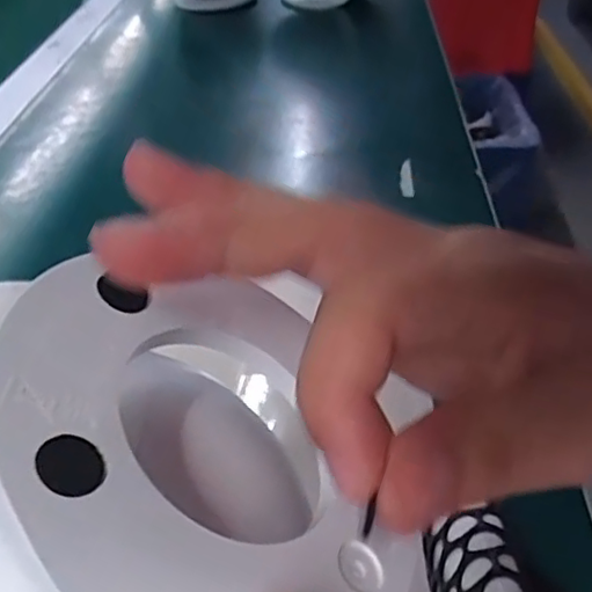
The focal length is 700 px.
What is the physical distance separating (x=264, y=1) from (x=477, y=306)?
714mm

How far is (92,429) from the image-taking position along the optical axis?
12.2cm

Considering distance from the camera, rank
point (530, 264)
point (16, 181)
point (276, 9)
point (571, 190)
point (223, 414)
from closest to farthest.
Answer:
1. point (530, 264)
2. point (223, 414)
3. point (16, 181)
4. point (276, 9)
5. point (571, 190)

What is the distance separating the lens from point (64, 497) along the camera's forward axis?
4.37 inches

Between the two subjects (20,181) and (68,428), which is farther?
(20,181)

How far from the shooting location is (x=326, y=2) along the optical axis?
0.747m

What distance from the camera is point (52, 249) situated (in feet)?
1.472

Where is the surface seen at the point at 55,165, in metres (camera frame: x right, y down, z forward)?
(-0.165, -0.091, 0.497)

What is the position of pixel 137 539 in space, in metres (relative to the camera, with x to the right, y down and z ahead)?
(-0.024, 0.038, 0.113)

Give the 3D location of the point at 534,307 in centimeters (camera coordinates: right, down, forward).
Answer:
(4.9, 0.2, 14.1)

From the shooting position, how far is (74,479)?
114 millimetres

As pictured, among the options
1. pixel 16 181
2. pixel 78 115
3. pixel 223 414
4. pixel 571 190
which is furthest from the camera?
pixel 571 190

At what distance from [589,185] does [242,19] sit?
1.171 m

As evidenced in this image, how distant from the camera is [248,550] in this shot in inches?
4.84

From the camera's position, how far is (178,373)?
0.168 meters

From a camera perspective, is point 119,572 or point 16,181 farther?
point 16,181

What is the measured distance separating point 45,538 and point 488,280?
9.2 centimetres

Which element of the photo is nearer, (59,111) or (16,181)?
(16,181)

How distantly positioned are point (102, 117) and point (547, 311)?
485mm

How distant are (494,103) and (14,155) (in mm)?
1330

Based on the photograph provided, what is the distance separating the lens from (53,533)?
0.350 ft

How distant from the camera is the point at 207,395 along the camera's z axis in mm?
171

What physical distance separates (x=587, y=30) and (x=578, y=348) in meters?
2.538
